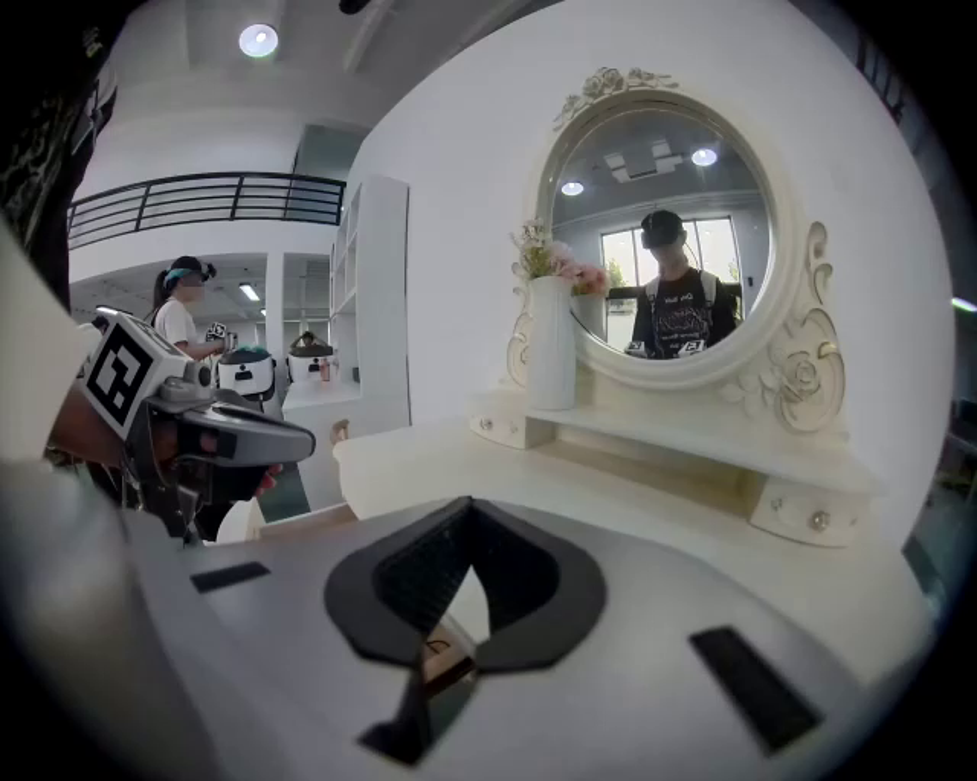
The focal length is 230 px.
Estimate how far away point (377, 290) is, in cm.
100.1
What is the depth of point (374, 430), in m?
1.088
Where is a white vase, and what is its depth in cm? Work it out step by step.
Pixel: (551, 383)
Edge pixels: (532, 343), (574, 343)
Apparent size = 574 - 532 = 42 px
True size: about 7.6 cm
Distance from the camera = focal length * true size / apparent size = 230 * 7.6 / 42 = 41.6 cm
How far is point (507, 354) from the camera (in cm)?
58.4
